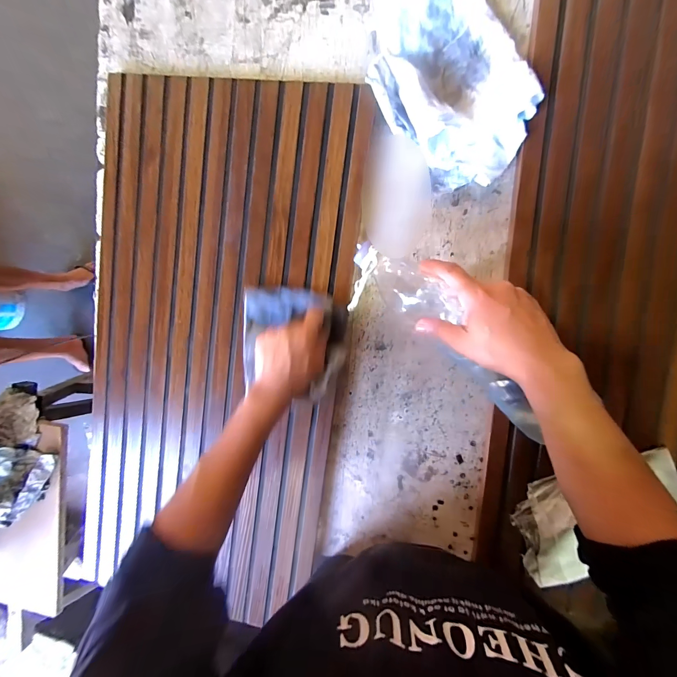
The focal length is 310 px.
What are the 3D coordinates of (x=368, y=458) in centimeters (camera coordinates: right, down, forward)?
(4.2, 17.2, 44.1)

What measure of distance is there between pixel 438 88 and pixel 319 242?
0.24 m

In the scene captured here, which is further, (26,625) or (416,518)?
(26,625)

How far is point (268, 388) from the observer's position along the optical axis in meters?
0.34

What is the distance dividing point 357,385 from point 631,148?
421 millimetres

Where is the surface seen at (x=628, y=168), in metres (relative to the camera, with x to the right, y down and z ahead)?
(0.330, -0.194, 0.351)

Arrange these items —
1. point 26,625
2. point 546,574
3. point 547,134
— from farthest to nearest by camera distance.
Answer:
point 26,625 → point 546,574 → point 547,134

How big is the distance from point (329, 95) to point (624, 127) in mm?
341

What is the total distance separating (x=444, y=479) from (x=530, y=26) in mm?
566

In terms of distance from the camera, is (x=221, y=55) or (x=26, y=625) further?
(x=26, y=625)

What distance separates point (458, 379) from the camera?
41.0 cm

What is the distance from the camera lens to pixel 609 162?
0.35 metres

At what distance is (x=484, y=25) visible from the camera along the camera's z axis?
1.169 feet

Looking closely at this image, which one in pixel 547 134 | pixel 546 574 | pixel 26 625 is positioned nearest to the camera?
pixel 547 134

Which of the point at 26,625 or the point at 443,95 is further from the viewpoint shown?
the point at 26,625

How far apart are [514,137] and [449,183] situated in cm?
8.1

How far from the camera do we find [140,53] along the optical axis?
0.44 meters

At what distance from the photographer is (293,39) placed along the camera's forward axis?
0.40m

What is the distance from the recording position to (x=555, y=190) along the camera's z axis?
0.36 meters

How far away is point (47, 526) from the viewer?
2.725ft

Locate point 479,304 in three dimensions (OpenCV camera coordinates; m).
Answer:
(0.127, -0.031, 0.278)

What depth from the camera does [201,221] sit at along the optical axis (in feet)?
1.40

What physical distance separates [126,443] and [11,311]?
1.56 m
